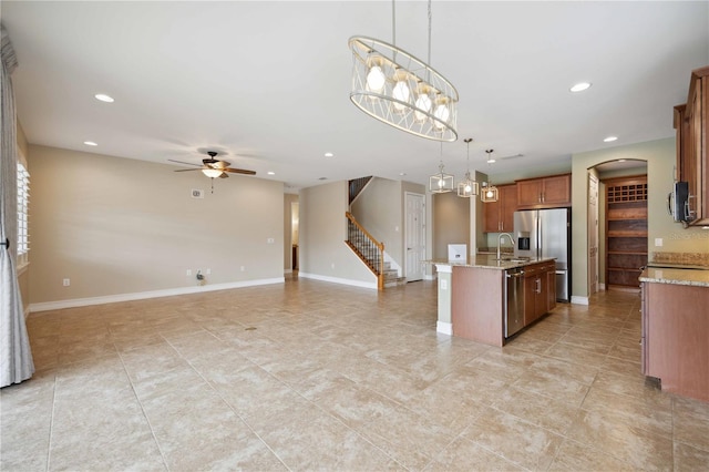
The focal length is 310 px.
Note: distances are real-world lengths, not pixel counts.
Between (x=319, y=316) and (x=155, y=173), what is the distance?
15.6ft

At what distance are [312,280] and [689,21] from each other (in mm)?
8213

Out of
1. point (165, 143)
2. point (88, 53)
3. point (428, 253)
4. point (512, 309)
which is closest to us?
point (88, 53)

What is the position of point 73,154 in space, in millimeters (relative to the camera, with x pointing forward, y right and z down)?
(5605, -5134, -1488)

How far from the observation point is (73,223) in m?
5.60

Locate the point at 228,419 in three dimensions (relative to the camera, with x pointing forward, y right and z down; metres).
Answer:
(2.18, -0.89, 1.30)

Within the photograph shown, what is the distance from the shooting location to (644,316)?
2.75 metres

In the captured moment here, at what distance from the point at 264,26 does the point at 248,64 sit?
1.92 ft

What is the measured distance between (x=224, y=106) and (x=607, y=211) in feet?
28.0

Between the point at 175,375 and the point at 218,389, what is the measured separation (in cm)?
59

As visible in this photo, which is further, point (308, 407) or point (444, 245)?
point (444, 245)

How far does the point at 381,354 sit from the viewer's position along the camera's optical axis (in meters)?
3.37

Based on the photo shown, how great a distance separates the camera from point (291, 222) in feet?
36.7

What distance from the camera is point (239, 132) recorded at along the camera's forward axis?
15.0ft

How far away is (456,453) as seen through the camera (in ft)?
5.99

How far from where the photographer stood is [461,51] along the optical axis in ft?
8.32

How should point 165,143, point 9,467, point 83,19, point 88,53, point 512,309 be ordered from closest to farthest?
point 9,467 < point 83,19 < point 88,53 < point 512,309 < point 165,143

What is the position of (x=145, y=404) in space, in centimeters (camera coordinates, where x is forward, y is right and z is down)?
(237, -161, 130)

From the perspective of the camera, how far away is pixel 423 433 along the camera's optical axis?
6.59 feet

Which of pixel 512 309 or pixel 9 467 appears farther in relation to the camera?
pixel 512 309

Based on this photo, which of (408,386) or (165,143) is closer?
(408,386)

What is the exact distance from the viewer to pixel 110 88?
3178 mm

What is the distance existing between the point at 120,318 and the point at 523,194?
7.83 metres
